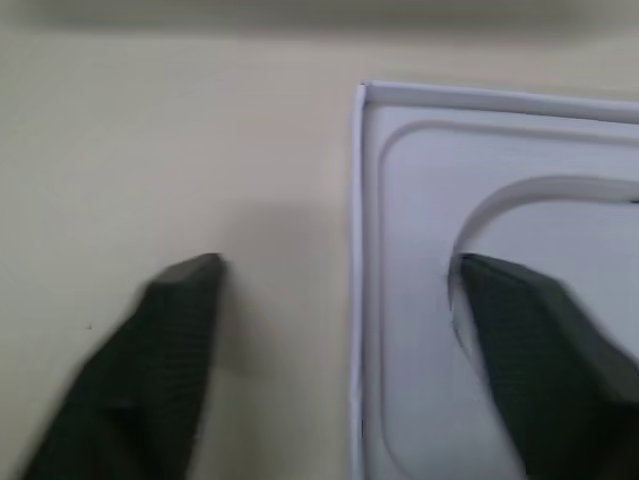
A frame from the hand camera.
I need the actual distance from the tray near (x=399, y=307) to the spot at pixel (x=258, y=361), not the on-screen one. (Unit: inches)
around 1.3 inches
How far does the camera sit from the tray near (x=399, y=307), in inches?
around 3.8 inches
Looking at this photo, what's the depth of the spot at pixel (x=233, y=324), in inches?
around 3.9 inches
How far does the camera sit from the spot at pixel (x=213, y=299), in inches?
around 3.4 inches
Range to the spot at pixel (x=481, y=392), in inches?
around 3.8 inches
